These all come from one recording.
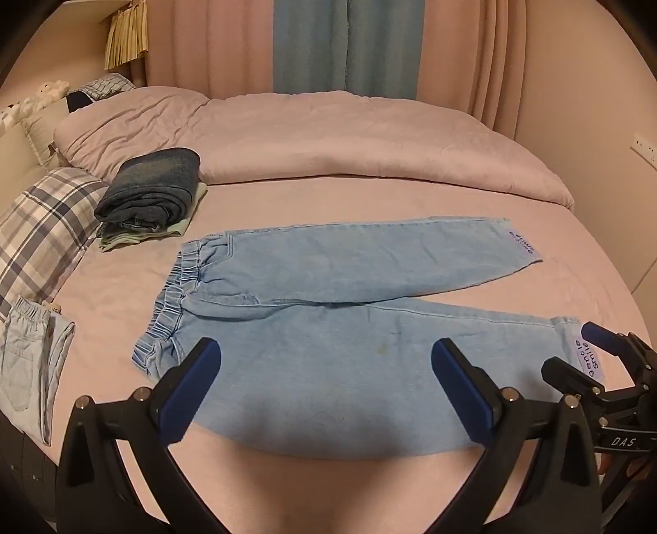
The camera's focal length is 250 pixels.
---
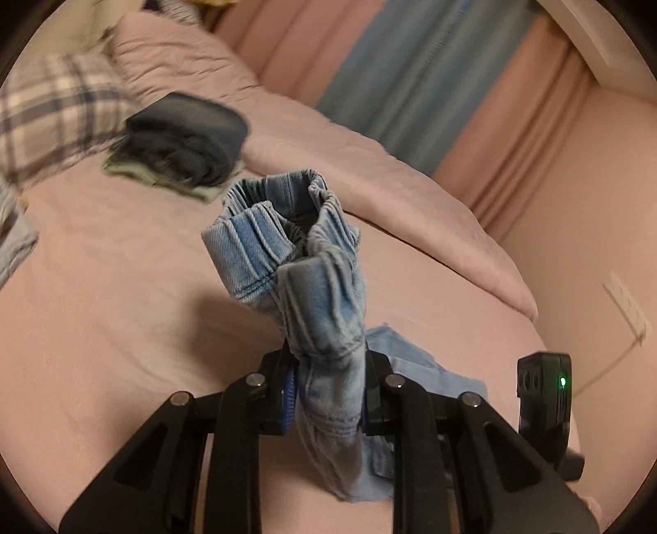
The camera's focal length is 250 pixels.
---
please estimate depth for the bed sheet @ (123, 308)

161mm

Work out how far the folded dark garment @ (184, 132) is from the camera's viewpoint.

270mm

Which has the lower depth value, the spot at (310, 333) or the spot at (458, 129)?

the spot at (310, 333)

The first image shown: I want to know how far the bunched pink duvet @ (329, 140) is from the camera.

498mm

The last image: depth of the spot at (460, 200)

1265mm

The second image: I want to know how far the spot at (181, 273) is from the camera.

223mm

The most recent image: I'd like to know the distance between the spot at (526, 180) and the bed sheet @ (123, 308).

1784mm

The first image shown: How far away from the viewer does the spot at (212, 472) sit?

151mm

